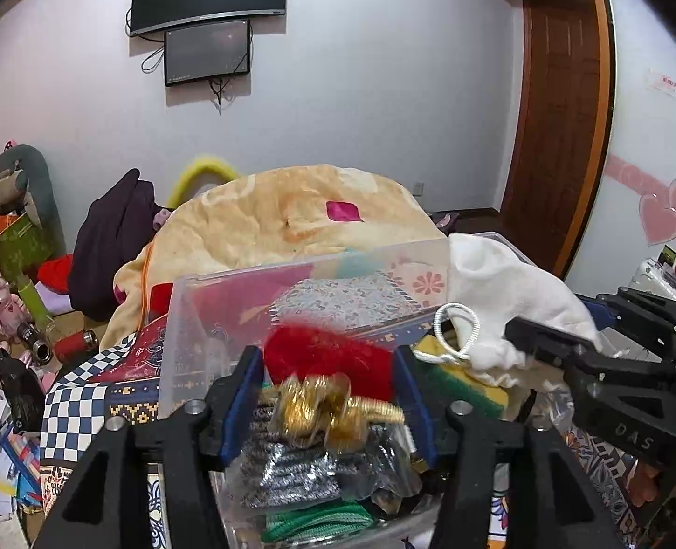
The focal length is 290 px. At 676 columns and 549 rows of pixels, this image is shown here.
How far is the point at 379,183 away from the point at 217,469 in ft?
2.69

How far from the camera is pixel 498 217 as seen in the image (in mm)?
2181

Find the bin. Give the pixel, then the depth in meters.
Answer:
(180, 333), 0.134 meters

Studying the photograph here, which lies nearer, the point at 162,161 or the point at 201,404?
the point at 201,404

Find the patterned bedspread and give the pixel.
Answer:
[86, 398]

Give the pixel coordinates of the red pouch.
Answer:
[329,356]

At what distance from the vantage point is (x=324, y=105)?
129.9cm

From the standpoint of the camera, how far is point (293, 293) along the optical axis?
0.639 feet

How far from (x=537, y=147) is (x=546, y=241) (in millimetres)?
700

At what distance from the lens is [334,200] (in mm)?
712

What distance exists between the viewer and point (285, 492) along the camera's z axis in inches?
3.41

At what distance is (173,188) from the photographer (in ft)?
4.08

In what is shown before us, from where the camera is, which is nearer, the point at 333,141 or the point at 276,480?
the point at 276,480

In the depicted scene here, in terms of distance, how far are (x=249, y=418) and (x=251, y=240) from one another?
56.7 cm

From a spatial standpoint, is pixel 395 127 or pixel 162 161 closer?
pixel 162 161

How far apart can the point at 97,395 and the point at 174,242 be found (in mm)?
488

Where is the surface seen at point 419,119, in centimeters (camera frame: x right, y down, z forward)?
(50.5, -95.0, 152.1)

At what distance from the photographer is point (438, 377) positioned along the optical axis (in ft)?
0.44

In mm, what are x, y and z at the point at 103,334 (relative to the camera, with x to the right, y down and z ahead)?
(-597, 150, 537)

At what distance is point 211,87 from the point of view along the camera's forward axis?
1.04 m
